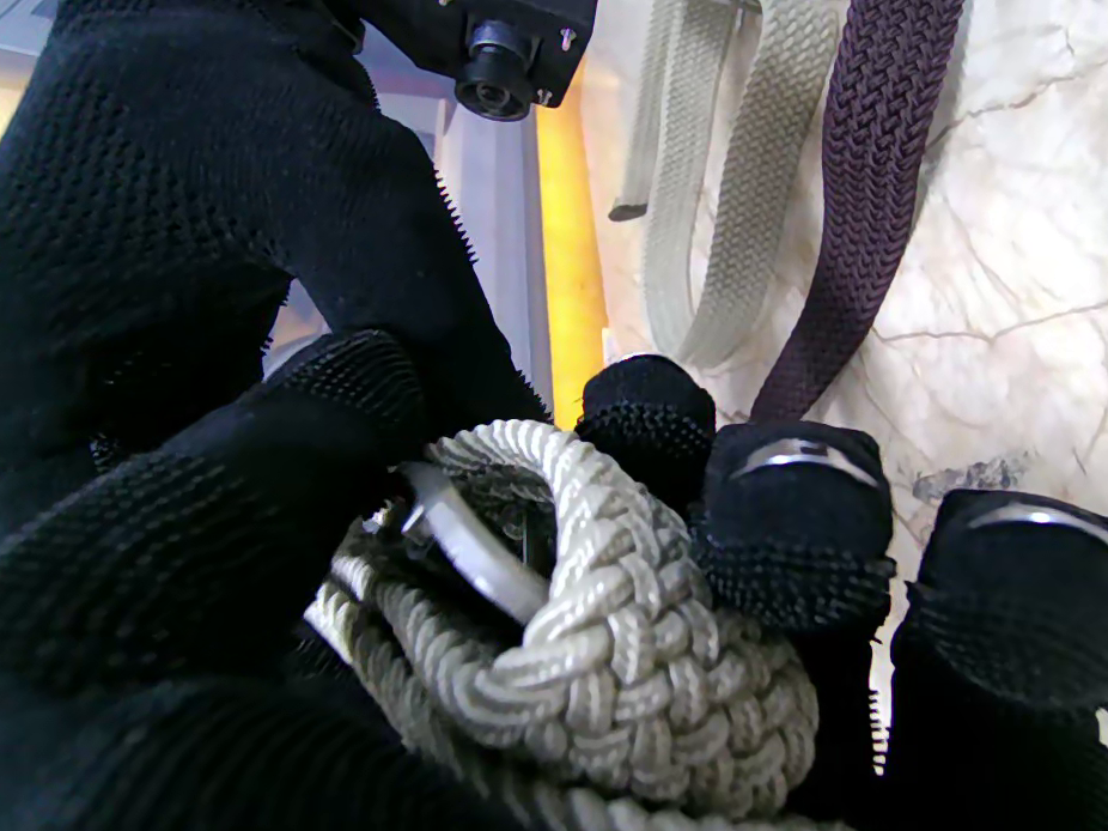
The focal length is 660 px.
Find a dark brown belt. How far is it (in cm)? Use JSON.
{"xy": [902, 16], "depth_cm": 18.5}
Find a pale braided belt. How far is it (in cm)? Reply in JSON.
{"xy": [700, 329], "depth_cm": 32.3}
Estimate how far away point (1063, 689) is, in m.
0.064
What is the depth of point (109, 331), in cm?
9.1
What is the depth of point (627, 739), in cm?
6.5
